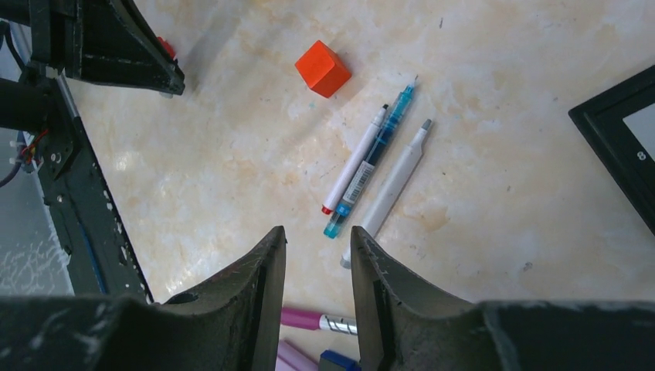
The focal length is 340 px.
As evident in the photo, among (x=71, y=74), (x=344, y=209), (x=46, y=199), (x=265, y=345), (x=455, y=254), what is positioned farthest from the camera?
(x=46, y=199)

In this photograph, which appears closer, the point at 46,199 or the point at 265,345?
the point at 265,345

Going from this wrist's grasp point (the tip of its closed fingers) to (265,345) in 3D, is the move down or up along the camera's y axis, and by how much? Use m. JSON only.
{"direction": "down", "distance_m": 0.022}

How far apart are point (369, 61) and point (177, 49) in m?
0.219

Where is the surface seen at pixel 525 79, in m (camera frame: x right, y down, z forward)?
(0.113, -0.062, 0.189)

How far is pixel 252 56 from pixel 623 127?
0.851ft

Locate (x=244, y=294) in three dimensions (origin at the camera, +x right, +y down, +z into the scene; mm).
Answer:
(-19, 24, 77)

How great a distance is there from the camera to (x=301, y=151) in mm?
261

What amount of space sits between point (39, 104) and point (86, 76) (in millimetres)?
252

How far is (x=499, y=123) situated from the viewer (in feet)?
0.639

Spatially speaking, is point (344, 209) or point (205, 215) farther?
point (205, 215)

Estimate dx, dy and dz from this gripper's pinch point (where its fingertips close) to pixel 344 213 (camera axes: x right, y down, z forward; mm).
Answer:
(16, -3, 83)

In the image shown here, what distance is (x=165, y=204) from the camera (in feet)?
1.112

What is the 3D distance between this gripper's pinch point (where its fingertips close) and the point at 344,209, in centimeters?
8.4

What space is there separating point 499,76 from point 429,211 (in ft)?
0.296

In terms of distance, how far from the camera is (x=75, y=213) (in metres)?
0.413

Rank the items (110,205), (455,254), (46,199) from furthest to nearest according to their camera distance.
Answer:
(46,199)
(110,205)
(455,254)

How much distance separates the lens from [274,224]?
271 mm

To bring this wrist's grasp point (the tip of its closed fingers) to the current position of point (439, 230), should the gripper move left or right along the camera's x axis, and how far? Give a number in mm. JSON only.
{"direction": "right", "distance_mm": 74}

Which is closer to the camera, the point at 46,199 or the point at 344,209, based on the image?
the point at 344,209

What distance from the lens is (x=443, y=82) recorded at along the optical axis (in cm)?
21.1

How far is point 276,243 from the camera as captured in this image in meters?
0.119

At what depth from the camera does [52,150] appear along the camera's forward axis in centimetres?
44.0

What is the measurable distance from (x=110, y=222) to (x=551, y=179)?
0.428 meters

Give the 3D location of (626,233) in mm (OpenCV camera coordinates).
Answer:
(149, 23, 165)

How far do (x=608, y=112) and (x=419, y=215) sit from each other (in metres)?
0.108

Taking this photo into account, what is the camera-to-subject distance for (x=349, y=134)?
0.242 m
